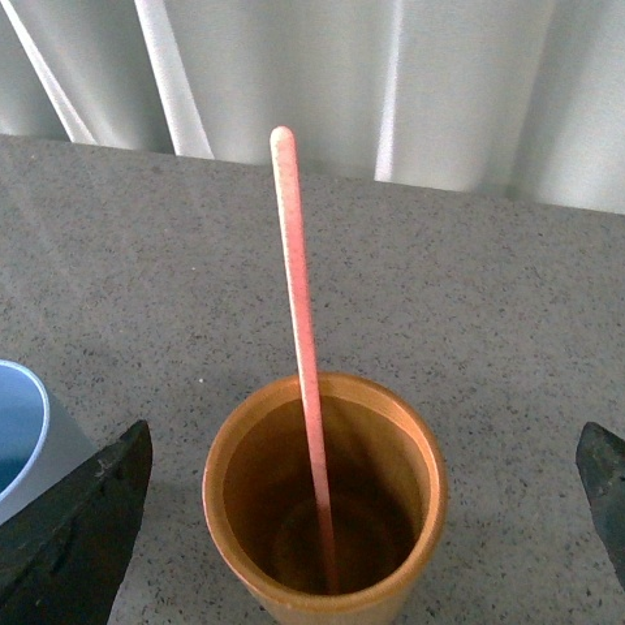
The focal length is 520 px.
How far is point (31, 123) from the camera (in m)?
0.549
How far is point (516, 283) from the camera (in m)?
0.382
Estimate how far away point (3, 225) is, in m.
0.467
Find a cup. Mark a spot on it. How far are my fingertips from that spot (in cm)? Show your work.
Where the fingertips would meet: at (350, 435), depth ≈ 10.0 cm
Cup: at (386, 472), depth ≈ 22.9 cm
Ahead = object depth − fingertip depth = 22.9 − 10.0 = 12.9 cm
Right of the fingertips ≈ 2.6 cm
Down from the fingertips ≈ 4.5 cm
Total distance = √(ahead² + right² + down²) = √(12.9² + 2.6² + 4.5²) = 13.9 cm
